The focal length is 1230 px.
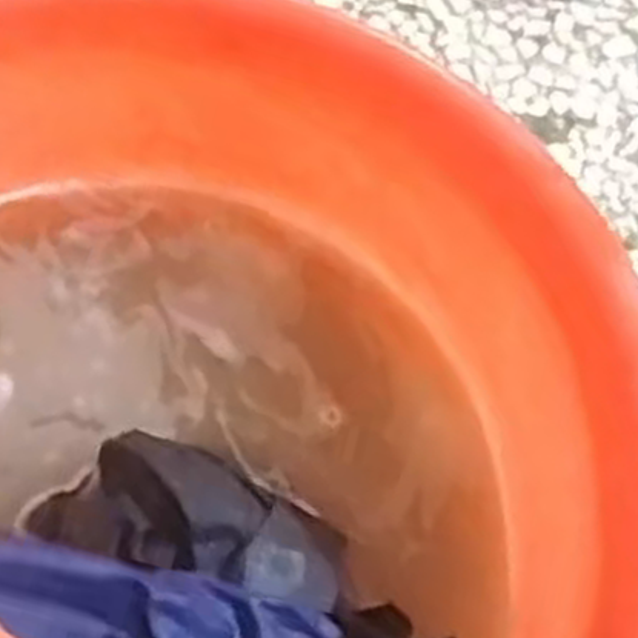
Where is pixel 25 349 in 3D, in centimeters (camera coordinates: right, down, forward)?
(-20.5, 2.2, 84.6)

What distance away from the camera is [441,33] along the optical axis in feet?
3.41

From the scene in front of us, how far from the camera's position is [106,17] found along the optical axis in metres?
0.81

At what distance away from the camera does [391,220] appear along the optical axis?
2.643ft

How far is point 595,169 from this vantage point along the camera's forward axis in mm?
976

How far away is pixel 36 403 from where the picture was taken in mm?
827

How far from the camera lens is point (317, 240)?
2.850 feet

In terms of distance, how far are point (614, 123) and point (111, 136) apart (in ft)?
1.31

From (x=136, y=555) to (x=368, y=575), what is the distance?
15.5 centimetres

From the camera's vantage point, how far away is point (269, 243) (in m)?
0.88

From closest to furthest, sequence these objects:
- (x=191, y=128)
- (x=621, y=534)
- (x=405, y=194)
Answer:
1. (x=621, y=534)
2. (x=405, y=194)
3. (x=191, y=128)

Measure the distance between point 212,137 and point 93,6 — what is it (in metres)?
0.12

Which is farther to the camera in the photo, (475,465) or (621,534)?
(475,465)

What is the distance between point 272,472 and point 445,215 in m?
0.20

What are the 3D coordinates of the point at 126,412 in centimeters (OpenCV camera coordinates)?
(-13.1, 6.4, 83.1)

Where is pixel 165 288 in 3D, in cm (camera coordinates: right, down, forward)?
(-11.0, -2.2, 87.0)

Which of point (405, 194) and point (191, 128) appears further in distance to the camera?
point (191, 128)

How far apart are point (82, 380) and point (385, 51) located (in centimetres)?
30.2

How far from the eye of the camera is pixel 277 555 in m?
0.71

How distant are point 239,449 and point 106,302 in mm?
145

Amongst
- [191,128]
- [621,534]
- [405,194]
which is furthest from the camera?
[191,128]

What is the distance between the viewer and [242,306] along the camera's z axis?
862 mm

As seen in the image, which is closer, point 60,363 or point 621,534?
point 621,534
